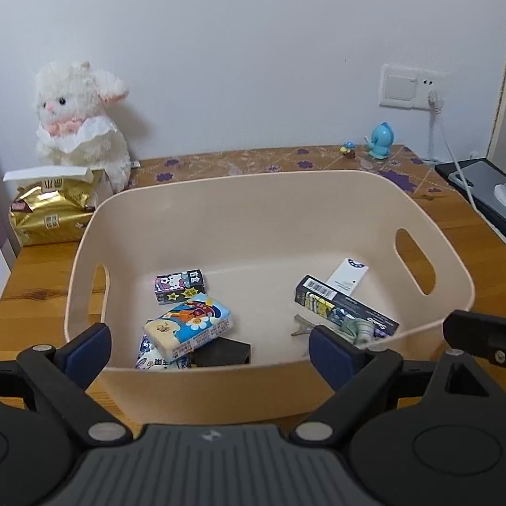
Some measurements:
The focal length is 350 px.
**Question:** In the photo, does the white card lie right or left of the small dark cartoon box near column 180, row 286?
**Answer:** Right.

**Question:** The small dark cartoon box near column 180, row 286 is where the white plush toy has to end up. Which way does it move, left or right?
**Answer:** Right.

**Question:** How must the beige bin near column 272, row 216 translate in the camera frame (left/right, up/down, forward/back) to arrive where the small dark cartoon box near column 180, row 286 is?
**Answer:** Left 0.096 m, down 0.072 m and back 0.009 m.

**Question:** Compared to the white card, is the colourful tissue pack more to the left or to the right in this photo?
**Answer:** Left.

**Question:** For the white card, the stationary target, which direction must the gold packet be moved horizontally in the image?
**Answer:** Right.

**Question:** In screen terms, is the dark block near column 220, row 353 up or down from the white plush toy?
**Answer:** Down.

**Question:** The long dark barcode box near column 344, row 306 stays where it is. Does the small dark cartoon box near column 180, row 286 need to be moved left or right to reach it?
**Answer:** Right.

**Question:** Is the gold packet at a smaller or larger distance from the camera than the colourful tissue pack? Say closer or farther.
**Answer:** Farther.

